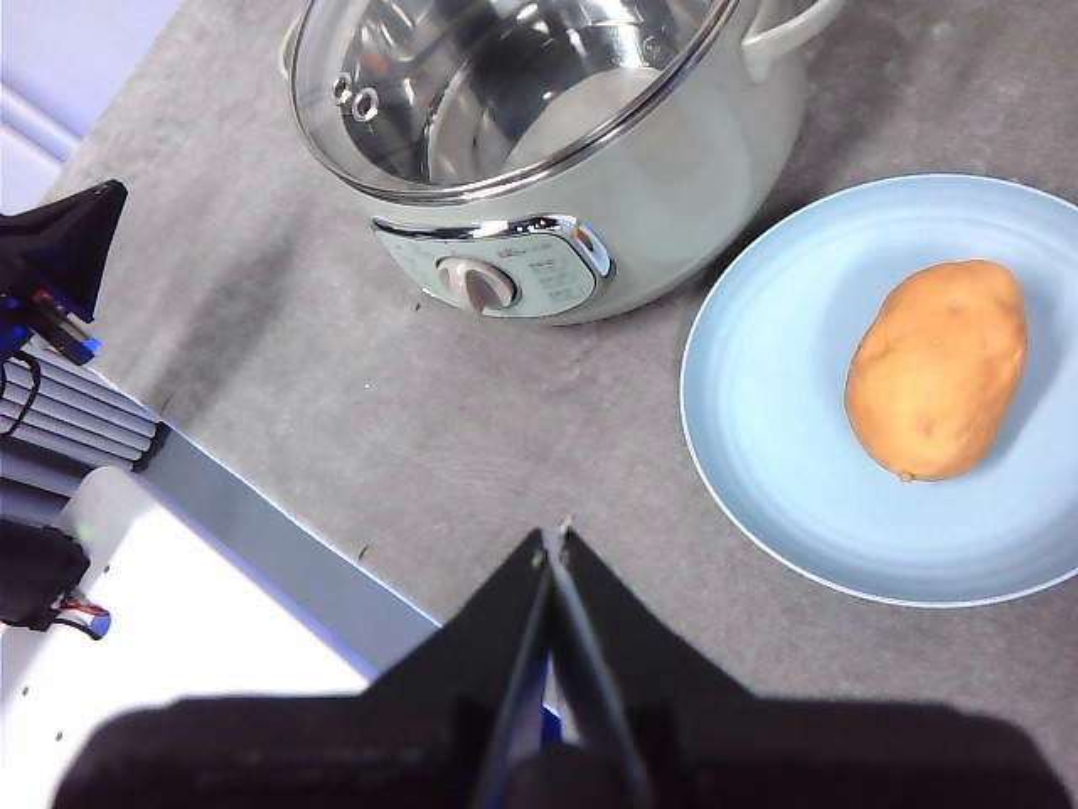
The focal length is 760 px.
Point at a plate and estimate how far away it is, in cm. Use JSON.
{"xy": [986, 535], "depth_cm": 31.5}
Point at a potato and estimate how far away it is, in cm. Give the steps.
Location: (940, 354)
Opposite edges: (890, 469), (986, 261)
Apparent size = sqrt((986 - 890)^2 + (469 - 261)^2) = 229 px
Real size ≈ 9.2 cm
Distance = focal length * real size / apparent size = 760 * 9.2 / 229 = 30.5 cm
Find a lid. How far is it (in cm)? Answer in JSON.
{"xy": [428, 100], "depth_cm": 45.4}
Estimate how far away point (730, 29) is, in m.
0.305
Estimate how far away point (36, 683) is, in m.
0.499
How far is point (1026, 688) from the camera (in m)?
0.295
